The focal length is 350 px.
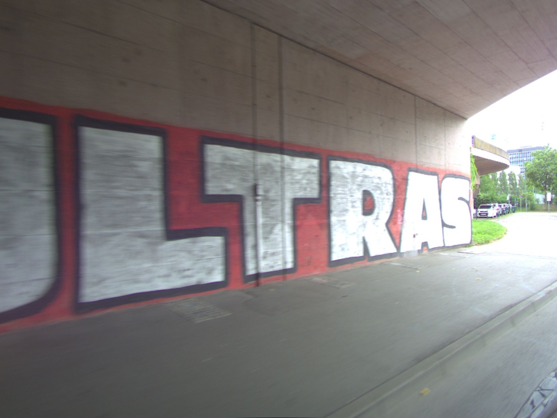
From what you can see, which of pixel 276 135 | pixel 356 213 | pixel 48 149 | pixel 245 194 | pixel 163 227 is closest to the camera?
pixel 48 149

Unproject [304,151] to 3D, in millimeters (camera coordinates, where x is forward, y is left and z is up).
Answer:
(6890, -520, 1113)

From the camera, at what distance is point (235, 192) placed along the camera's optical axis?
19.1 ft

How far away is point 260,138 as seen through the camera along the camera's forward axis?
6206 millimetres

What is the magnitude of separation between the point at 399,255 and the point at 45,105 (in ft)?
26.7

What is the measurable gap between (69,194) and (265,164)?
3.15m

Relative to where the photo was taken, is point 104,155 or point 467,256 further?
point 467,256

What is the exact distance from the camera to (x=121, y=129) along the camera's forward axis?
465 centimetres

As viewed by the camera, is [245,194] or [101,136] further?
[245,194]

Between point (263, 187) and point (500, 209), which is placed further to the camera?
point (500, 209)

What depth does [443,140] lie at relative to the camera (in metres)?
11.0

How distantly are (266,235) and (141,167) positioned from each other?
97.1 inches

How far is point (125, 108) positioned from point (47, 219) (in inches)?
66.5

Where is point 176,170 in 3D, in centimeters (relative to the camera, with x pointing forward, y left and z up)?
(517, 153, 55)

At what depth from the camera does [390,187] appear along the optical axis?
29.1 feet

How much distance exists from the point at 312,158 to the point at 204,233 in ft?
9.30

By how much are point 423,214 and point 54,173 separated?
9108 millimetres

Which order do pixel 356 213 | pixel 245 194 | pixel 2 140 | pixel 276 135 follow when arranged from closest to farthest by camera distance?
pixel 2 140, pixel 245 194, pixel 276 135, pixel 356 213

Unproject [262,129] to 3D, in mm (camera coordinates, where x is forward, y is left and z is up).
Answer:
(6239, 292, 1394)

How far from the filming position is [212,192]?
5594 millimetres

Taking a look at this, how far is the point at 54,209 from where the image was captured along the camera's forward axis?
13.6ft

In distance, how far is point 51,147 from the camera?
4138 millimetres

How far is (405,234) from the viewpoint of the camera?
9.37 metres
